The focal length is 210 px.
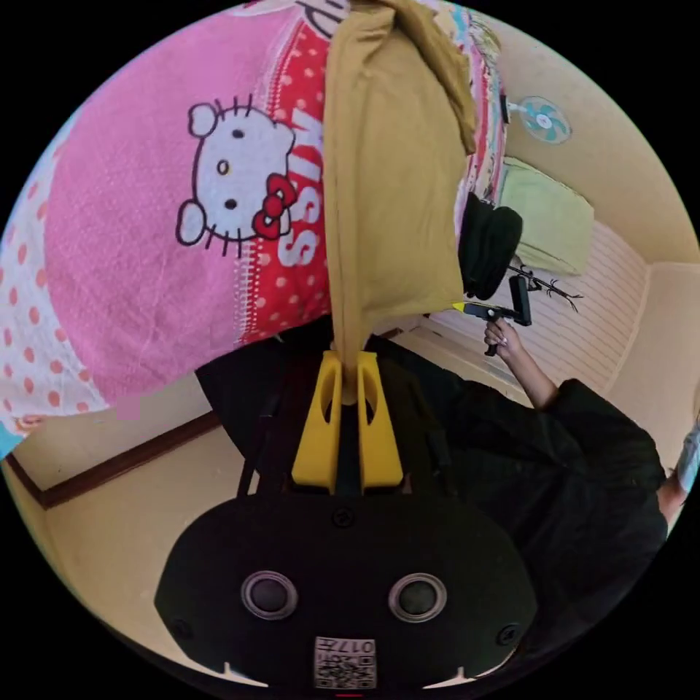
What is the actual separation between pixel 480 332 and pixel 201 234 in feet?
9.432

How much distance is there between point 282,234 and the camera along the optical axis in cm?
10.6

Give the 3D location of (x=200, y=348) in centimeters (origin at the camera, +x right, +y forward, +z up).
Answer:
(-9.9, 11.3, 0.6)

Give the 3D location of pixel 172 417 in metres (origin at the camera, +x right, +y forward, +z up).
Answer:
(-0.710, 0.603, -0.240)

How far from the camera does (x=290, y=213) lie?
0.102 meters

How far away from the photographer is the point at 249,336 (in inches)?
5.99

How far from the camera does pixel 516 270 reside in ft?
5.603

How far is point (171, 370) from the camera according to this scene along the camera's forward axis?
10.2cm

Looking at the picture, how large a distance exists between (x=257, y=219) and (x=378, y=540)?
0.144m

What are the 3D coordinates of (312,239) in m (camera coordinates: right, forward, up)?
(-0.027, 0.127, 0.080)

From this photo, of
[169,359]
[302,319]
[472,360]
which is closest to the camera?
[169,359]

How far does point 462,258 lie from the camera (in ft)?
1.694

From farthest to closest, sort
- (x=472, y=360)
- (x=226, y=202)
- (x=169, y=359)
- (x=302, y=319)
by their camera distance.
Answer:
(x=472, y=360) → (x=302, y=319) → (x=169, y=359) → (x=226, y=202)

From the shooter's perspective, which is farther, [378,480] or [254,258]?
[254,258]

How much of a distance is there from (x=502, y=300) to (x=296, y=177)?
2.706m

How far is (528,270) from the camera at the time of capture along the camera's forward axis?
5.508ft

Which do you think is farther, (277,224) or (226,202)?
(277,224)

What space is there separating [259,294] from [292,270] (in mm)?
28

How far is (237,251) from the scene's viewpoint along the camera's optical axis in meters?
0.093

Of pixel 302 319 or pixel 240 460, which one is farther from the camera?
pixel 240 460

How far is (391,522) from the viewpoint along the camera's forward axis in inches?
1.76

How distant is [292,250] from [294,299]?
1.51 inches

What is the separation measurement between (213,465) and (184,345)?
0.745m
